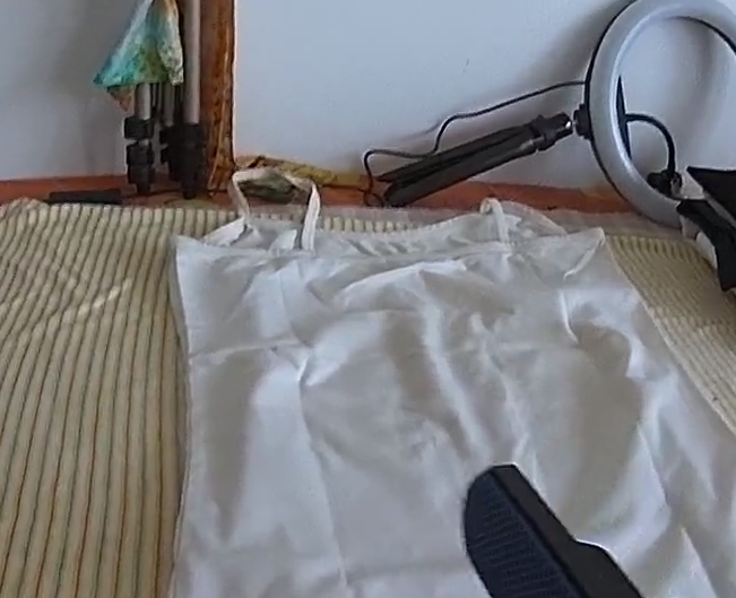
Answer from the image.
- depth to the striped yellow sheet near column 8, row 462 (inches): 13
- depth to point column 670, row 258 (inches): 25
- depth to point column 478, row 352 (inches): 18
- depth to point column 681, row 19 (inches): 26
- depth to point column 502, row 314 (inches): 19
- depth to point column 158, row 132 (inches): 24
